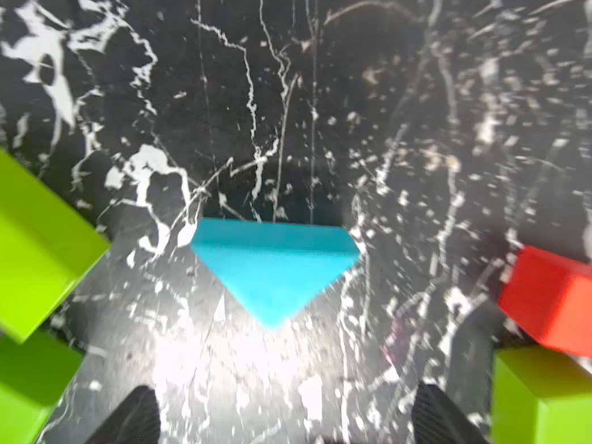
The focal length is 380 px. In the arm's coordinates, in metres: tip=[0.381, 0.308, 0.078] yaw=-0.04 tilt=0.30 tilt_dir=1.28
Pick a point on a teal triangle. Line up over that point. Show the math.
Teal triangle: at (271, 267)
Where the gripper would land: (286, 329)
Offset right in the image ≈ -0.005 m
Offset up in the image ≈ 0.022 m
Image right, in the arm's axes = (cos(yaw), sin(yaw)) = (cos(-0.04), sin(-0.04)) = (0.999, -0.040)
Image up, in the arm's axes = (-sin(yaw), cos(yaw)) = (0.040, 0.999)
Move = offset right × image right + offset up × image up = -0.005 × (0.999, -0.040) + 0.022 × (0.040, 0.999) = (-0.004, 0.022) m
Target = tip + move = (0.381, 0.308) + (-0.004, 0.022) = (0.377, 0.330) m
Length of the move = √((-0.004)² + 0.022²) = 0.022 m
Lined up to begin with (within 0.02 m)? 0.022 ≥ 0.02, so no
